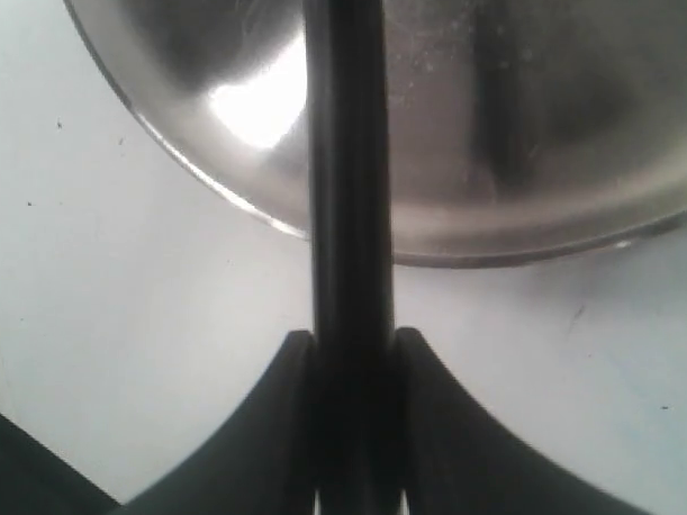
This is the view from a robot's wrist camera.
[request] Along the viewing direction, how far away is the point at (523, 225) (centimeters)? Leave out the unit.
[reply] 15.6
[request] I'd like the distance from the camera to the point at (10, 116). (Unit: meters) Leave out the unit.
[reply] 0.226
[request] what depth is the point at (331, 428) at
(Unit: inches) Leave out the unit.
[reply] 3.2
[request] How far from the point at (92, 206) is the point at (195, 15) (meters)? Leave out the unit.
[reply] 0.089
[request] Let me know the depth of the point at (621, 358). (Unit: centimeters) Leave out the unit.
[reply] 15.9
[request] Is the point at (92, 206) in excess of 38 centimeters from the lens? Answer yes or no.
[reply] No
